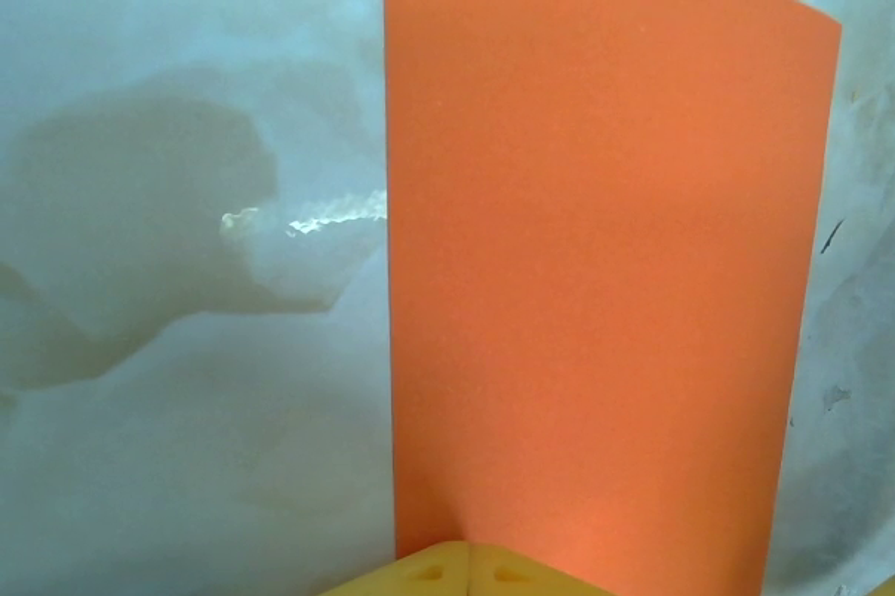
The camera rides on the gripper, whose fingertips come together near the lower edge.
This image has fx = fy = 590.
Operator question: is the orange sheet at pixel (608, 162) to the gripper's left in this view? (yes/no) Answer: No.
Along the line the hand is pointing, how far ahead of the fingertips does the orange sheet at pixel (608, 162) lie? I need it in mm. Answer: 28mm.
